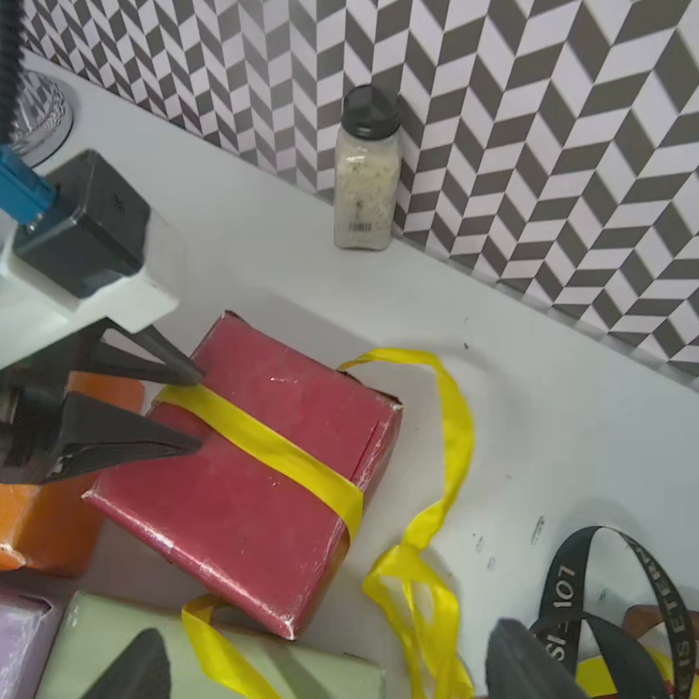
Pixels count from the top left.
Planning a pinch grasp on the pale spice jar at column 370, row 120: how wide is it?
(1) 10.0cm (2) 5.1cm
2
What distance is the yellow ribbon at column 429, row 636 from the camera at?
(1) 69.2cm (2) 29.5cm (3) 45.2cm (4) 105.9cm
2
